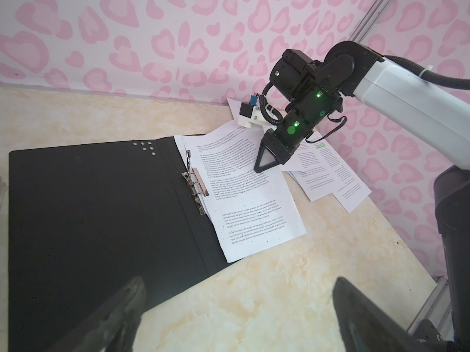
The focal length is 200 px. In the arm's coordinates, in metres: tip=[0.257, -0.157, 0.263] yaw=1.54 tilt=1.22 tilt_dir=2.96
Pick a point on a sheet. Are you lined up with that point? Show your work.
Sheet: pixel (255, 218)
Going straight down, the gripper lands at: (162, 338)
Offset right in the image ≈ 0.151 m
Offset up in the image ≈ 0.203 m
Image right, in the arm's axes = (cos(yaw), sin(yaw)) = (cos(1.54), sin(1.54)) = (0.031, 1.000)
Image up, in the arm's axes = (-sin(yaw), cos(yaw)) = (-1.000, 0.031)
Move = offset right × image right + offset up × image up = 0.151 × (0.031, 1.000) + 0.203 × (-1.000, 0.031) = (-0.198, 0.157) m
New position = tip + move = (0.257, -0.157) + (-0.198, 0.157) = (0.059, 0.000) m
Length of the move = √((-0.198)² + 0.157²) = 0.253 m
Lined up (within 0.02 m)? 0.253 ≥ 0.02, so no
